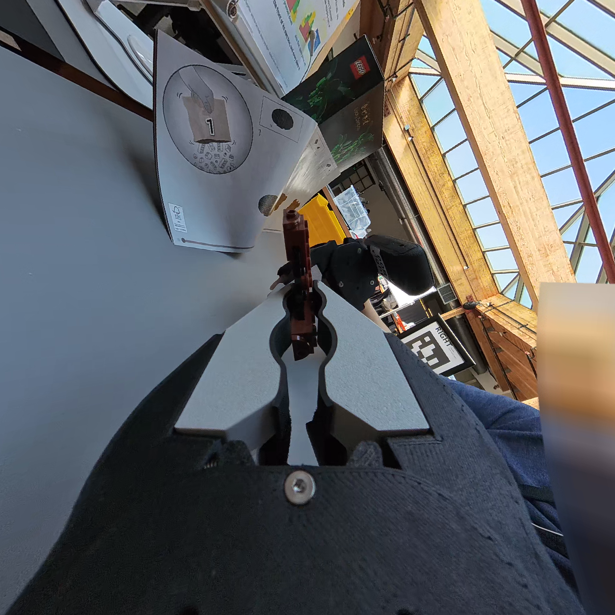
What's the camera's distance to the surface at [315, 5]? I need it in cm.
34.2 centimeters or so.

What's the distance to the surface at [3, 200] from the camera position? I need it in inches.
The depth is 5.4 inches.

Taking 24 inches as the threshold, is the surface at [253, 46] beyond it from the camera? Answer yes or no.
no

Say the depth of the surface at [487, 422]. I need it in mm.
Roughly 426 millimeters from the viewpoint.

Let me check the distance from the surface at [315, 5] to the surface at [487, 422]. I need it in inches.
About 26.0 inches, straight-line.

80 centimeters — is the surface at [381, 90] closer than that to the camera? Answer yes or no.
yes

